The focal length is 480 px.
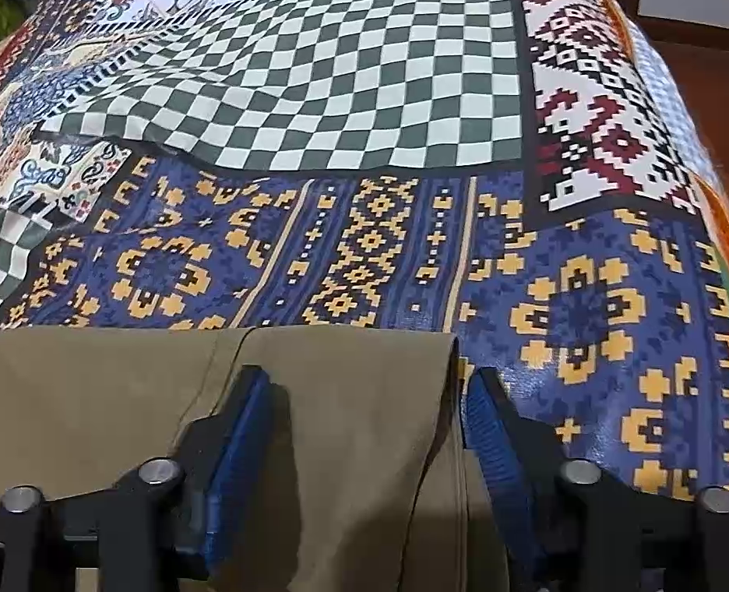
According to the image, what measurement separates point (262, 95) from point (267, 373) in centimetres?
18.9

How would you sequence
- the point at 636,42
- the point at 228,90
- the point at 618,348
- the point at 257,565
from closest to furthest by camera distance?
the point at 257,565
the point at 618,348
the point at 228,90
the point at 636,42

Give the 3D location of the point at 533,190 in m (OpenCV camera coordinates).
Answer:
(0.063, -0.039, 0.169)

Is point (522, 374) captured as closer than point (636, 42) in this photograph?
Yes

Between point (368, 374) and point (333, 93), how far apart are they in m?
0.175

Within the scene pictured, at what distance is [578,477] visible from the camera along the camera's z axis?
2.91 inches

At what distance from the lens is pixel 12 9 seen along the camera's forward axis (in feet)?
3.502

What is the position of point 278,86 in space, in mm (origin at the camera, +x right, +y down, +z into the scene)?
(-50, -120, 256)

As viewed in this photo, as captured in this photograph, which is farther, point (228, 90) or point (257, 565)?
point (228, 90)

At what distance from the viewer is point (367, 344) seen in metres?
0.123

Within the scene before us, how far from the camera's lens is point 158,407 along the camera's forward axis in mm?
121

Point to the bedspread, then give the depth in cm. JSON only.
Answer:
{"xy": [341, 98], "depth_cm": 23.6}

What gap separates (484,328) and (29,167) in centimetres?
24.2

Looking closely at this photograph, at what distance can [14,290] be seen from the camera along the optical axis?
0.180 m

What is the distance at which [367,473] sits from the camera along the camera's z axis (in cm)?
10.6

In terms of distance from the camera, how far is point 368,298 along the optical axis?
164 millimetres

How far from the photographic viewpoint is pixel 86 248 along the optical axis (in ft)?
0.616

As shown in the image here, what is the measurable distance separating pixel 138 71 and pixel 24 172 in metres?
0.111
